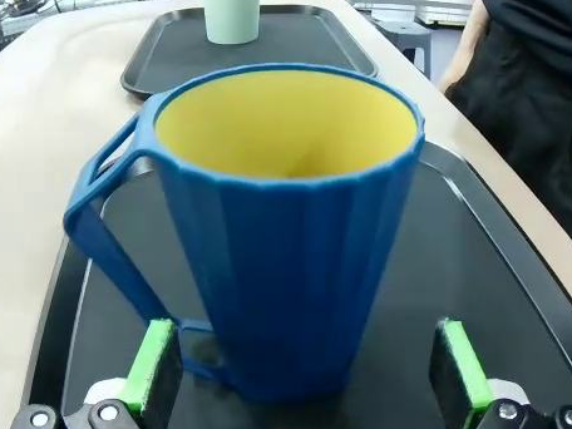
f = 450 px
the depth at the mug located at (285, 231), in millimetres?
Roughly 107 mm from the viewpoint.
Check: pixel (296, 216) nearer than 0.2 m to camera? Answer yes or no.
yes
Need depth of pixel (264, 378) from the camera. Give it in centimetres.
16.4 cm from the camera.
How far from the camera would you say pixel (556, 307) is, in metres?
0.211 m.
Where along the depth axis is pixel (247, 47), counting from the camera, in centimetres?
53.2 cm from the camera.
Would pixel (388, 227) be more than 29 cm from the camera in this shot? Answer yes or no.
no
